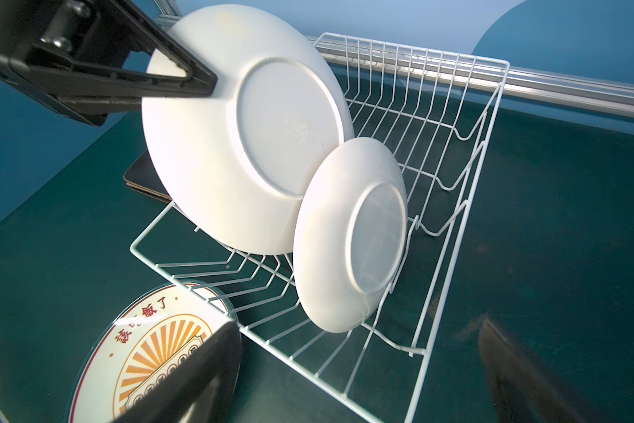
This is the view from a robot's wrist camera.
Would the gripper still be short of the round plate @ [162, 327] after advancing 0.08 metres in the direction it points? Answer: Yes
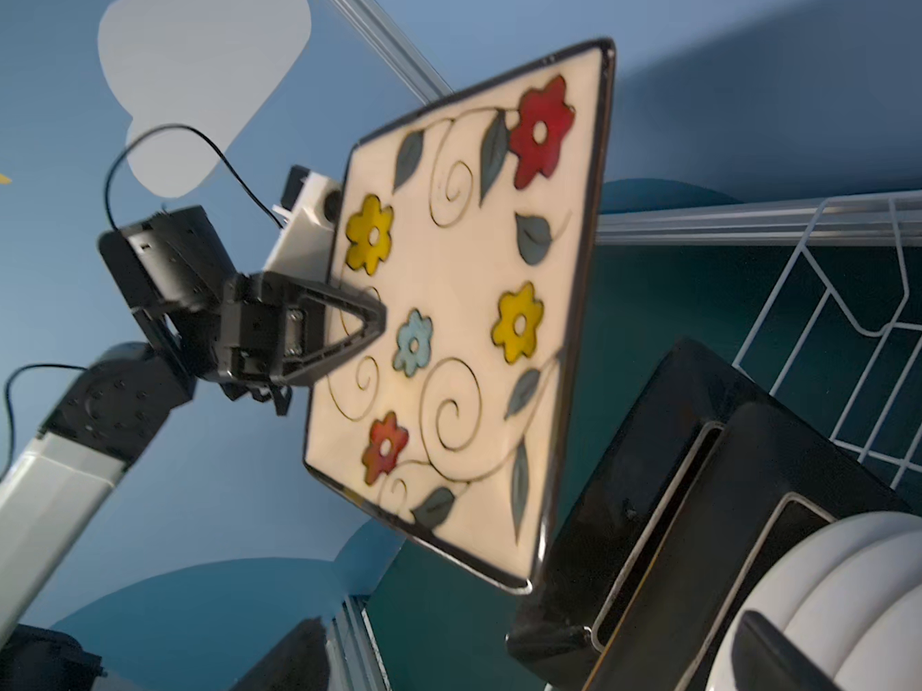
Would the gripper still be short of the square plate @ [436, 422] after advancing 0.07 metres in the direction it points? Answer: Yes
